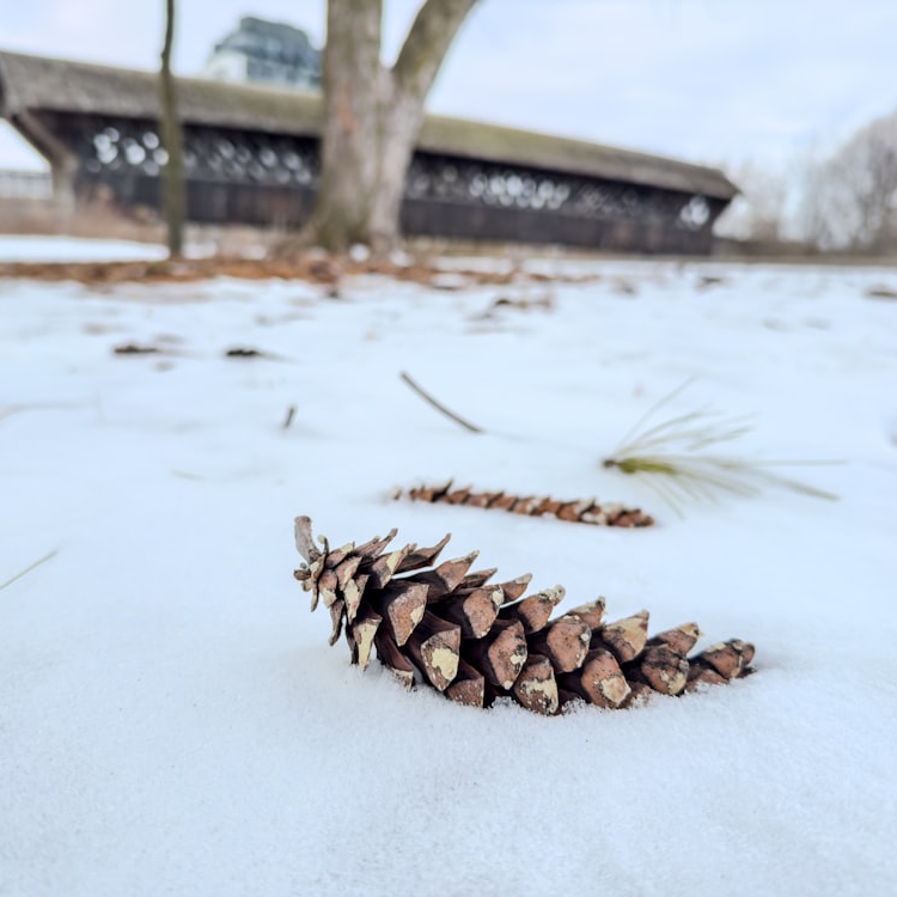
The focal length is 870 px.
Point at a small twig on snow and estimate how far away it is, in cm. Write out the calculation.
Pixel: (438, 404)
Edge pixels: (401, 376), (481, 432)
Size in pixels = sqrt((481 - 401)^2 + (432 - 376)^2) = 98 px
Real size ≈ 5.5 cm
Distance from the camera = focal length * real size / size in pixels = 870 * 5.5 / 98 = 48.8 cm
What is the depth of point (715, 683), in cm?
36.9
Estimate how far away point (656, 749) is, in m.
0.36
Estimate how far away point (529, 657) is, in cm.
36.4
